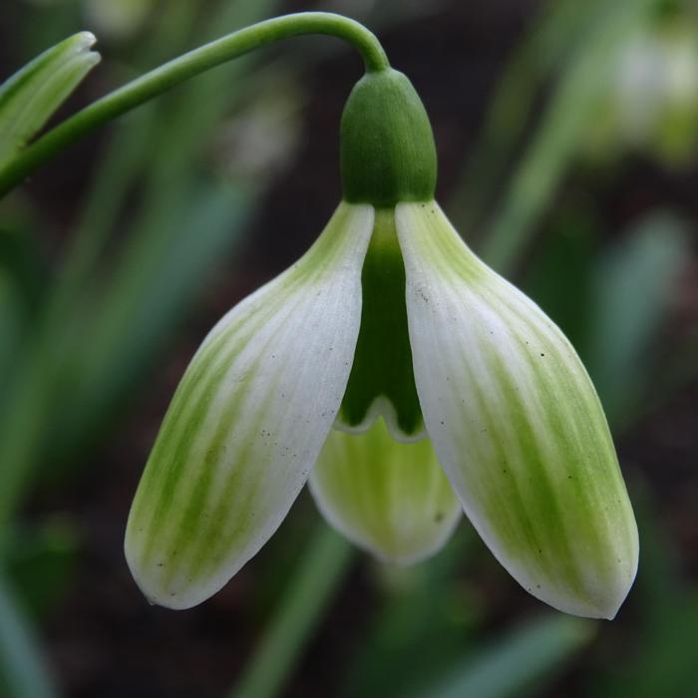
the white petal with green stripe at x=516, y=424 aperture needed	0.4 inches
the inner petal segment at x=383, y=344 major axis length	0.5 inches
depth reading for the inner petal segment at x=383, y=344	3.8 inches
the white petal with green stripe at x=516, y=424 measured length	0.9 inches
